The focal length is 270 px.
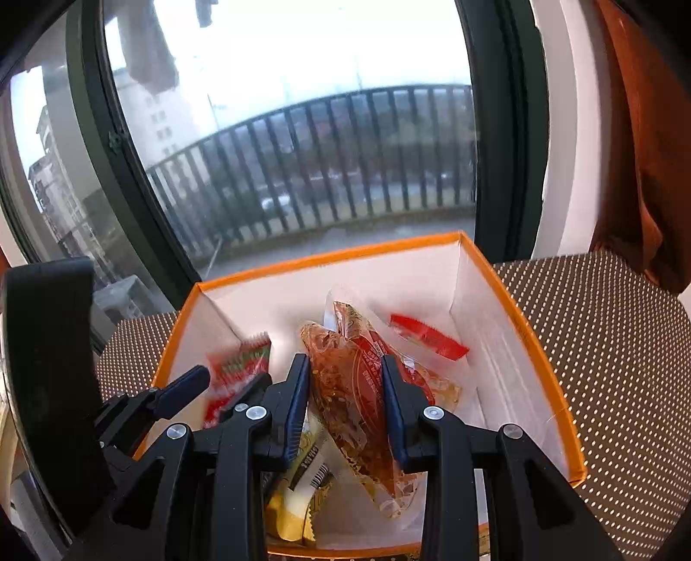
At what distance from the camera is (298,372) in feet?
0.343

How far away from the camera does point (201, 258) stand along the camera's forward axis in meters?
0.607

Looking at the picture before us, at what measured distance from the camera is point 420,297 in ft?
0.917

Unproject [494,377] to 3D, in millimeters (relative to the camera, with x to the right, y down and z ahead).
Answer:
(127, 68, 190)

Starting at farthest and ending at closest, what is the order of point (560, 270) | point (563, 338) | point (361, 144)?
point (361, 144), point (560, 270), point (563, 338)

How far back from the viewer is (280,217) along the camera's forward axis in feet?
1.759

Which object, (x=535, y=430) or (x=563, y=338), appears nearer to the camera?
(x=535, y=430)

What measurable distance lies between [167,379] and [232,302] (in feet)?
0.399

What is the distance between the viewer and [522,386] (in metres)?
0.146

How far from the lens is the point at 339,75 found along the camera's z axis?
0.334 meters

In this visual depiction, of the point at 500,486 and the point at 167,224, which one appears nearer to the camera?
the point at 500,486

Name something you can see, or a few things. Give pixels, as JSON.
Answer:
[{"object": "clear chili pouch", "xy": [345, 388]}]

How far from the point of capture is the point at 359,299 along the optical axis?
0.280m

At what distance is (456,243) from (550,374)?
0.505 ft

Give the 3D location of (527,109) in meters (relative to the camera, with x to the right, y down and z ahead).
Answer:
(0.310, -0.316, 0.282)

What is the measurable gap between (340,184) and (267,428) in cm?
48.8

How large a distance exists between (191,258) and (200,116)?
1.196ft

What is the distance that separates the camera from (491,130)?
360mm
